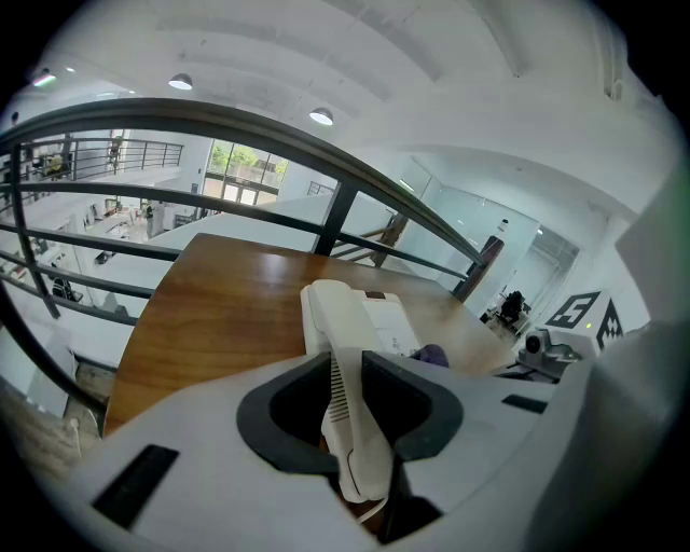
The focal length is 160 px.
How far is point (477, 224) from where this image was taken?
377.0 centimetres

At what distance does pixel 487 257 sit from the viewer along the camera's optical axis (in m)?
1.610

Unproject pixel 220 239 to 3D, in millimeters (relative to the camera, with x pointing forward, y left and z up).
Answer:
(315, 285, 84)

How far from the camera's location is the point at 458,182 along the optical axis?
3.948 metres

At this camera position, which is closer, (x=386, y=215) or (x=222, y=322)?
(x=222, y=322)

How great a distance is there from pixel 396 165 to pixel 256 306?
5042 millimetres

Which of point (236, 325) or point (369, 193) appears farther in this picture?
point (369, 193)

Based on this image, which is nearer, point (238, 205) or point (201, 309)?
point (201, 309)

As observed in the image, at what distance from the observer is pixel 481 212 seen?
3.667 metres

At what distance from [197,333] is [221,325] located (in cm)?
3.2

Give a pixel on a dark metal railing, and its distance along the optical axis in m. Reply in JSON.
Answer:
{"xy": [322, 150], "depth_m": 0.347}

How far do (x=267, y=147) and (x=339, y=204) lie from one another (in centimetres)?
25.8

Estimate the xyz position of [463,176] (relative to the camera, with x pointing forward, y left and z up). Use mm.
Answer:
(3538, -3257, 2795)

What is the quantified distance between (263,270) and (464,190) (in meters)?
5.993

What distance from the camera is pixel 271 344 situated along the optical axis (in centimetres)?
19.4

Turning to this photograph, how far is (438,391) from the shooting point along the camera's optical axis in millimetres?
55

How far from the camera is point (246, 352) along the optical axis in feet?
0.557

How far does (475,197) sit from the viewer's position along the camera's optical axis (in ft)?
12.385
